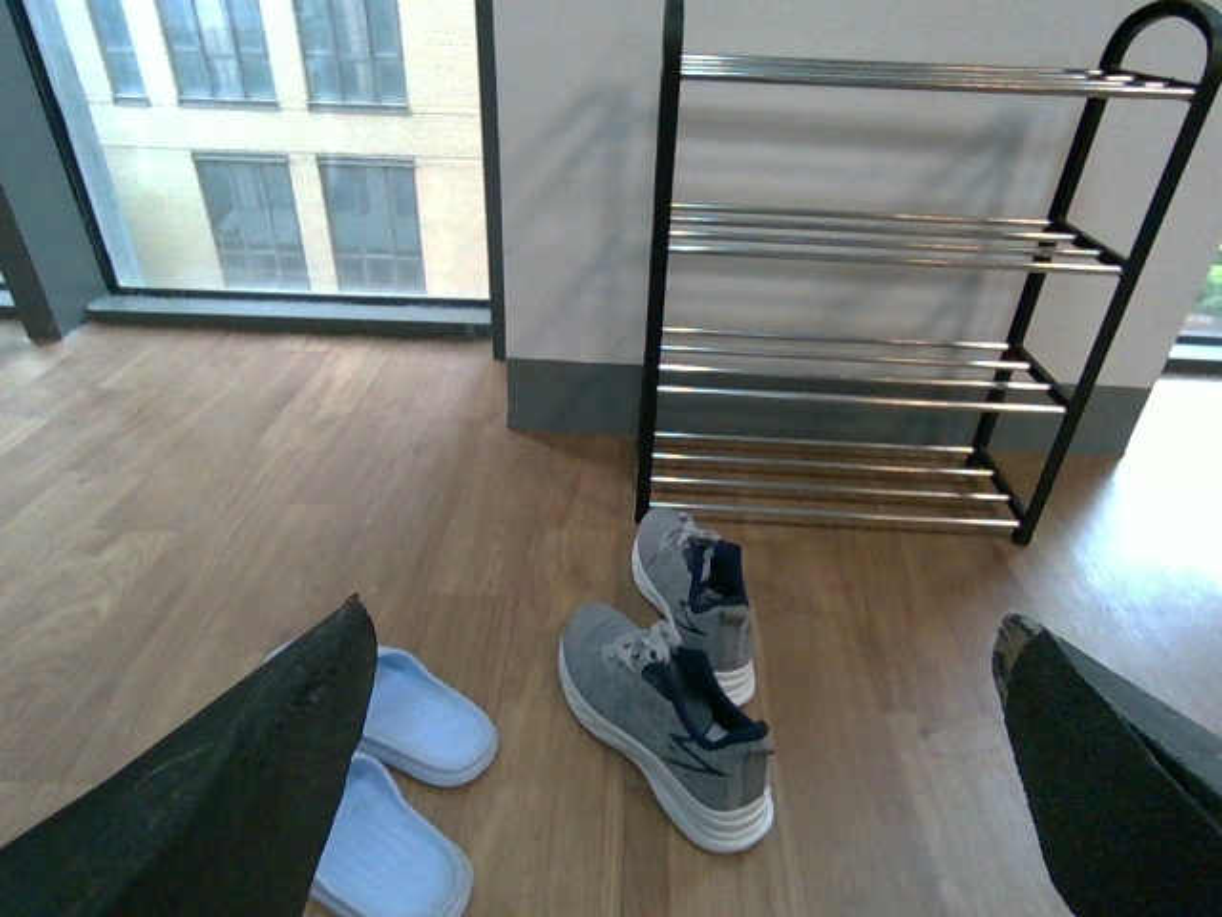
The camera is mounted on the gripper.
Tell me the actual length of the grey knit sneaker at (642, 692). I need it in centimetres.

25.7 centimetres.

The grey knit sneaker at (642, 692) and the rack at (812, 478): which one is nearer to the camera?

The grey knit sneaker.

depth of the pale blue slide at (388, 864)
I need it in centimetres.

57.4 centimetres.

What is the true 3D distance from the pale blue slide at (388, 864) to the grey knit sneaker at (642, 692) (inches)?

9.3 inches.

